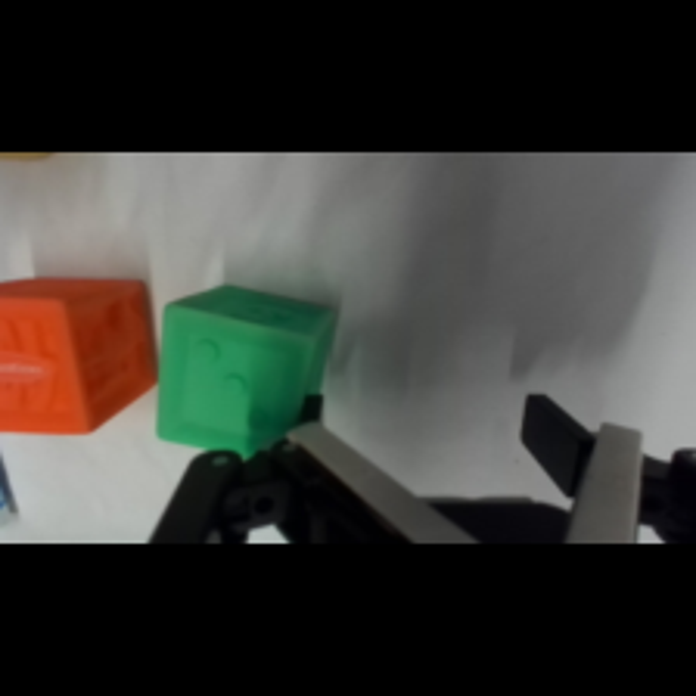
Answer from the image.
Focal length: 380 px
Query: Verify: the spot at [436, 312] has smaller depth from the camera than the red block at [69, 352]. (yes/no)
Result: No
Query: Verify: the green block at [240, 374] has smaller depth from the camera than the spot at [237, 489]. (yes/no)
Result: No
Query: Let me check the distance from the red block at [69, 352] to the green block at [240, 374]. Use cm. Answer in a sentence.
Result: The estimated distance from the green block at [240, 374] to the red block at [69, 352] is 6.5 cm.
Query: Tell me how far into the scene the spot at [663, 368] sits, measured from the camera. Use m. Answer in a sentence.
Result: In this image, the depth of the spot at [663, 368] is roughly 0.180 m.
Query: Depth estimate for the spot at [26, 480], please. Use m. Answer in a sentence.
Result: Looking through the camera, the spot at [26, 480] is about 0.213 m away.
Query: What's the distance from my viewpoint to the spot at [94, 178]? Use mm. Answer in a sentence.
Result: Relative to the camera, the spot at [94, 178] sits at a depth of 167 mm.
